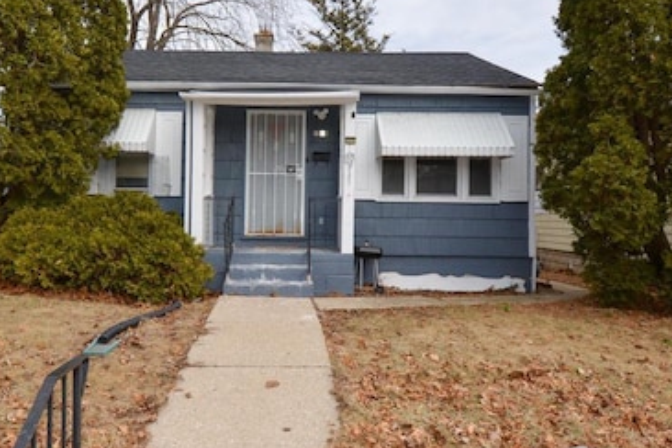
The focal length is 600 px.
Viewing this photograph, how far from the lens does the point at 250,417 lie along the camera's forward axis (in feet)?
13.8

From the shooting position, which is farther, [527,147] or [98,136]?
[527,147]

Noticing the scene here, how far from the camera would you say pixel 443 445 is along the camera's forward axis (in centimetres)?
390

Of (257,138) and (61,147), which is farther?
(257,138)

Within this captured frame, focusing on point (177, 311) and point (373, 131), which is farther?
point (373, 131)

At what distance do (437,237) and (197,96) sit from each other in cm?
452

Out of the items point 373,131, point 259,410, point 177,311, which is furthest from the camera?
point 373,131

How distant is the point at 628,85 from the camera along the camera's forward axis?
731 centimetres

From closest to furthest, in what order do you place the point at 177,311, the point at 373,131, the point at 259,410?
the point at 259,410, the point at 177,311, the point at 373,131

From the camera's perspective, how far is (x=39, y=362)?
503 centimetres

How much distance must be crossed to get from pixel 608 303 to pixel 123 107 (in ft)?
24.0

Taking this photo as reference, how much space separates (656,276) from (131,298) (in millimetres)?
6611

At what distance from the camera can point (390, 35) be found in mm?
30768

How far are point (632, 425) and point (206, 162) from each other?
7272mm

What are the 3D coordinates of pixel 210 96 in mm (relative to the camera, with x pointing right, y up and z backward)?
(-1928, 1945, -8923)

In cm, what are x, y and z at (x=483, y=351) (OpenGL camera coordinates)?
(134, -117, -578)

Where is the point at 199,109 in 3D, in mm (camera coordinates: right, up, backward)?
(-2178, 1817, -9264)

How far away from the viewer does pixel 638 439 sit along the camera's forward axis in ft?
13.5

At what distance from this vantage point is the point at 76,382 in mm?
2406

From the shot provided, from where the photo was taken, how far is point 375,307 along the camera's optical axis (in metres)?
8.10

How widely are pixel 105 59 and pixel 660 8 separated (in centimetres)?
704

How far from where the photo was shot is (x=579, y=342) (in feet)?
20.6

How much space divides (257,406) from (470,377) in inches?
70.8
